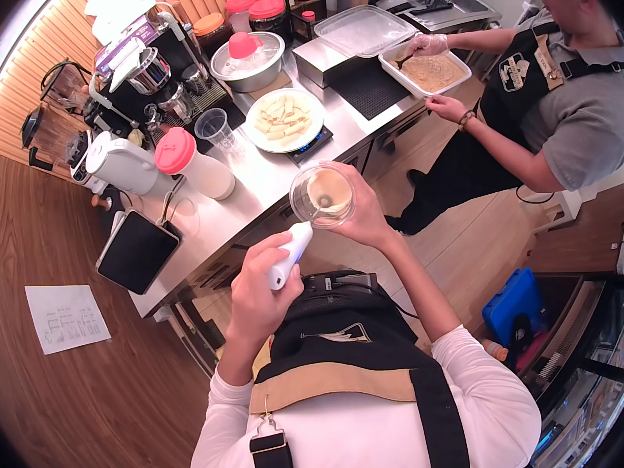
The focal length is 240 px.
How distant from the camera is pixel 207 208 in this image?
2.196 ft

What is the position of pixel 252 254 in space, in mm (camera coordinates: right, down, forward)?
(-58, 20, 230)

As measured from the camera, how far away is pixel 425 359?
0.220 metres

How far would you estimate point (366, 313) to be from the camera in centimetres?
38.4

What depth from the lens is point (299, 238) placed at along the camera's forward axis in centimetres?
27.5

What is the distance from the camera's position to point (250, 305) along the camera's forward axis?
0.223 meters

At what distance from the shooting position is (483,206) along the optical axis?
50.11 inches

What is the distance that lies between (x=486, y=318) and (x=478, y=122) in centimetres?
109.5

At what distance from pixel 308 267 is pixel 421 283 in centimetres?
103.5

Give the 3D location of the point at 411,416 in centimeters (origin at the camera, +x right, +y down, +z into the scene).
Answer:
(9.1, 17.0, 16.0)

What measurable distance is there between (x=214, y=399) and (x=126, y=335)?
57.7 centimetres

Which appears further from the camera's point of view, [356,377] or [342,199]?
[342,199]

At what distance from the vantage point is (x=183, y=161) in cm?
38.8

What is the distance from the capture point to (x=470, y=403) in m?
0.150

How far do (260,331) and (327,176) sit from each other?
264 millimetres

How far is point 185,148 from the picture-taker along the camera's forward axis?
0.382 m

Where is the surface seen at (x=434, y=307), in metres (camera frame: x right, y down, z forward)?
(0.193, 0.116, 0.333)

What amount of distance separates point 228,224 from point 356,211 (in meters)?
0.448

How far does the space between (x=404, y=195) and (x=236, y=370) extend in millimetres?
1327
